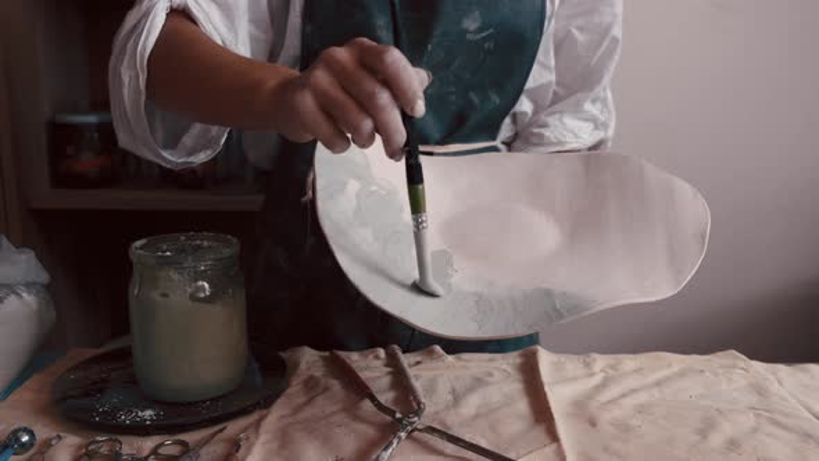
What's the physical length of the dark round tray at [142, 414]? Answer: 20.3 cm end to end.
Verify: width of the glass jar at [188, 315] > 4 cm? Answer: yes
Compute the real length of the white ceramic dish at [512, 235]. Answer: 35.8 cm, roughly.
